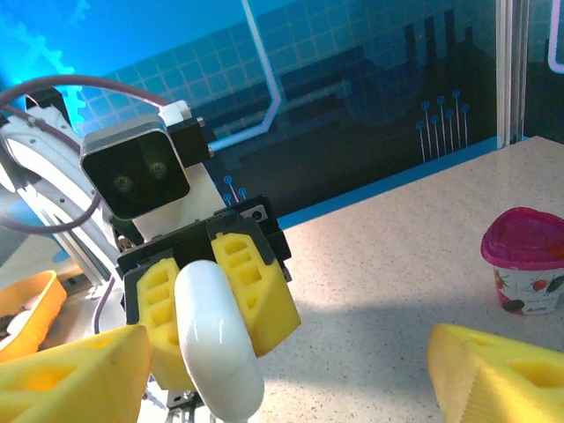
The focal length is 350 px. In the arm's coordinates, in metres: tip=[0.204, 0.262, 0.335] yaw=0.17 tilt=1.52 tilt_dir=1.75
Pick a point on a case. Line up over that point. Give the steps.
Case: at (215, 345)
Spot straight below the gripper: below the image
Offset right in the image ≈ -0.026 m
Offset up in the image ≈ 0.012 m
Image right, in the arm's axes = (cos(yaw), sin(yaw)) = (cos(0.17), sin(0.17)) = (0.986, 0.169)
Image up, in the arm's axes = (-sin(yaw), cos(yaw)) = (-0.169, 0.986)
Move = offset right · image right + offset up · image up = -0.026 · (0.986, 0.169) + 0.012 · (-0.169, 0.986) = (-0.028, 0.007) m
Target = tip + move = (0.204, 0.262) + (-0.028, 0.007) = (0.176, 0.269) m
Length of the move = √((-0.028)² + 0.007²) = 0.029 m
Lined up to begin with (within 0.02 m)? 0.029 ≥ 0.02, so no
